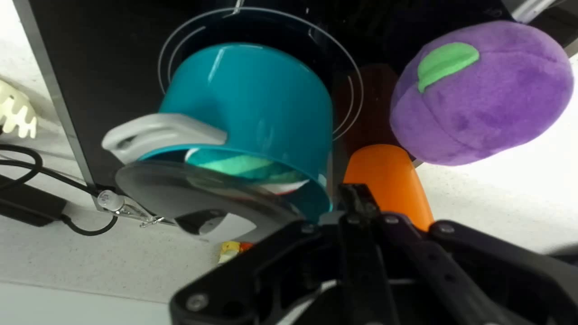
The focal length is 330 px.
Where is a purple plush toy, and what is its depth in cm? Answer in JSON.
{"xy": [483, 95], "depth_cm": 13.8}
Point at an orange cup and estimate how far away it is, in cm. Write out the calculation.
Position in the image: (384, 185)
Edge pixels: (354, 152), (430, 208)
Size in the image = sqrt((430 - 354)^2 + (208 - 152)^2) = 94 px
Actual size ≈ 7.2 cm
Distance = focal length * actual size / size in the image = 330 * 7.2 / 94 = 25.3 cm
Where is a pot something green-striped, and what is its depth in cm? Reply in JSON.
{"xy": [246, 167], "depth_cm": 15.3}
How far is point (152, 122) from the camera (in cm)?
13.7
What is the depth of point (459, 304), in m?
0.076
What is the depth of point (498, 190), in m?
0.320
